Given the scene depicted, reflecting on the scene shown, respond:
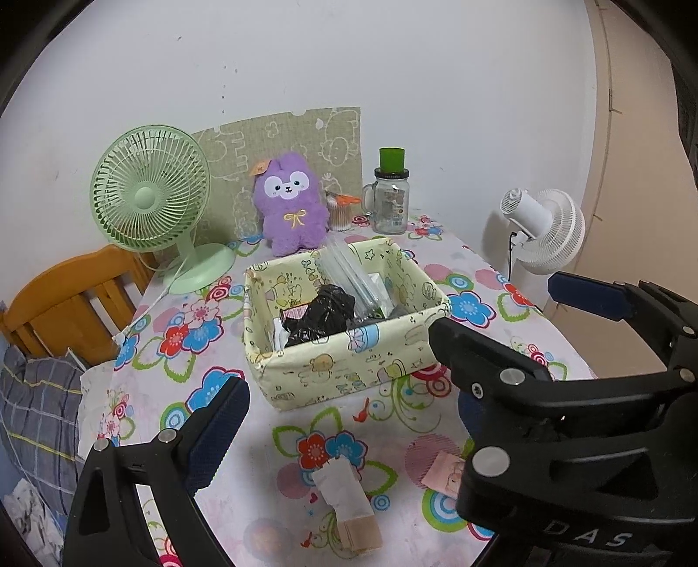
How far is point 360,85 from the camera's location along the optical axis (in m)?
0.453

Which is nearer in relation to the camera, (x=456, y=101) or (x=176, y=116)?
(x=176, y=116)

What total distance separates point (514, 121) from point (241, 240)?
0.889 metres

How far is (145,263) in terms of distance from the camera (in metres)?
0.507

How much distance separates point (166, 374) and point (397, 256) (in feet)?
1.171

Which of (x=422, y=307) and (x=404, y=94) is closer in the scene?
(x=422, y=307)

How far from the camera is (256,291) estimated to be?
307 millimetres

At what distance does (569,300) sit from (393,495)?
21.3cm

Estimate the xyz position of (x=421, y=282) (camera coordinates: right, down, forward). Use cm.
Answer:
(7.6, -2.5, 28.5)

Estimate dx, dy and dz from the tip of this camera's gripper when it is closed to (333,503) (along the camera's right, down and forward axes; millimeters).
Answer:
(-15, 135, 54)

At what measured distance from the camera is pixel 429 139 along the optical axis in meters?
0.579

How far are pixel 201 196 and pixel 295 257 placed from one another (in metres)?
0.213

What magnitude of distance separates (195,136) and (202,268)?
29.8cm

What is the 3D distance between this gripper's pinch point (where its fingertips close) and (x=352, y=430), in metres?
0.153

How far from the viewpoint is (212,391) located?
0.944ft

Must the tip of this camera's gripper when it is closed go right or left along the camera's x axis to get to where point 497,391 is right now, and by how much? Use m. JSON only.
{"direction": "right", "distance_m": 0.037}

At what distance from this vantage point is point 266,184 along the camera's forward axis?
48.1cm

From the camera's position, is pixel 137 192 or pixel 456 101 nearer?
pixel 137 192

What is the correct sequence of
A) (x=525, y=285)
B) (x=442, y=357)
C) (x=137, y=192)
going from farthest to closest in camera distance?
1. (x=525, y=285)
2. (x=137, y=192)
3. (x=442, y=357)

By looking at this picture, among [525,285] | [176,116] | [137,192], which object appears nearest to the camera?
[137,192]

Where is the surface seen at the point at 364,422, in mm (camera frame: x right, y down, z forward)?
(13, 121, 258)

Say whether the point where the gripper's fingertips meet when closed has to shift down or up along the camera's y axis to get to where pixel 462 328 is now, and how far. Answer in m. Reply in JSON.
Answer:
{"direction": "up", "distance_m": 0.026}

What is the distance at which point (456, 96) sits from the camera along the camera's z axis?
1.666 ft

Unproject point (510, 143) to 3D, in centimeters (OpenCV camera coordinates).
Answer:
(50.4, -51.3, 62.8)

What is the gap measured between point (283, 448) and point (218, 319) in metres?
0.240

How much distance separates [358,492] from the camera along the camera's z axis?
0.627ft

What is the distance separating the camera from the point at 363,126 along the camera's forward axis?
523mm
